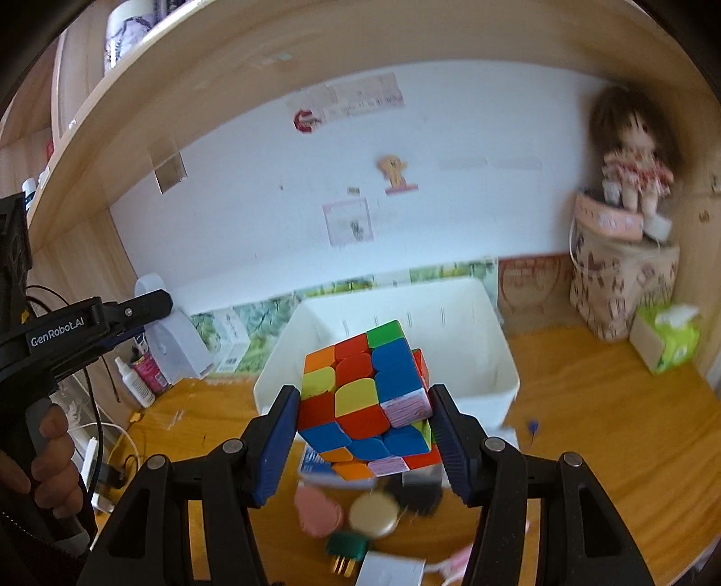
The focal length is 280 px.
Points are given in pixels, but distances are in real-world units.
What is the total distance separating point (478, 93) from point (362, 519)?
567mm

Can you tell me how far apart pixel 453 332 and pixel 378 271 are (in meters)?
0.166

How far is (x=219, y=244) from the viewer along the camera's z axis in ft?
1.538

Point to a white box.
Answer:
(390, 570)

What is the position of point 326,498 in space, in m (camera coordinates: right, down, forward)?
(-0.043, 0.200, 0.262)

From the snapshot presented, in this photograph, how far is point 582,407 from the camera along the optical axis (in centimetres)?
27.1

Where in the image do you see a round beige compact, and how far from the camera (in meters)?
(374, 514), 0.234 meters

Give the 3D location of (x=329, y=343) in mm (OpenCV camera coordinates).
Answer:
(-68, 46, 523)

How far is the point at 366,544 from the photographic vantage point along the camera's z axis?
0.196 meters

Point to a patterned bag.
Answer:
(624, 289)

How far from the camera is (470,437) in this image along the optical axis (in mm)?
79

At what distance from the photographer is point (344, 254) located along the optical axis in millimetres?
463

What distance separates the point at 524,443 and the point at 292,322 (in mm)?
388

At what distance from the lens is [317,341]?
0.520m

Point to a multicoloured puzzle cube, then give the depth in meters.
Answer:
[365,397], 0.105 meters

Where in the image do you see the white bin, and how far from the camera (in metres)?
[491, 361], 0.353 metres

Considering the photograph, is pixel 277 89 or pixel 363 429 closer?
pixel 363 429

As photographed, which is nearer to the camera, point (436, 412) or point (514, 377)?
point (436, 412)

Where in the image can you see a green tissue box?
(667,338)

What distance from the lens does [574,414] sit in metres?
0.268

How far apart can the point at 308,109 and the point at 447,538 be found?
57.4 cm

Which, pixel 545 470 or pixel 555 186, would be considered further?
pixel 555 186

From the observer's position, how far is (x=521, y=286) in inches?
17.97
